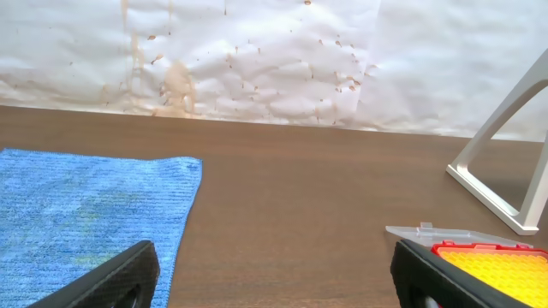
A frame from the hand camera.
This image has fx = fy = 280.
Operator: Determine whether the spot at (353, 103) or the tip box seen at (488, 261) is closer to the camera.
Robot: Going with the tip box seen at (488, 261).
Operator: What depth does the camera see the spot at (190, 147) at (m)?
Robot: Approximately 0.494 m.
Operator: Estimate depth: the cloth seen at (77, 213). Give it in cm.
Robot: About 32.8 cm.
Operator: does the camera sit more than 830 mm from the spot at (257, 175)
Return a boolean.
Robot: false
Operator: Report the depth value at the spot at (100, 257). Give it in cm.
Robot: Somewhere near 28.0 cm.
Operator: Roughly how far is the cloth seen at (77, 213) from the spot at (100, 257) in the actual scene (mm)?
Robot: Around 81 mm.
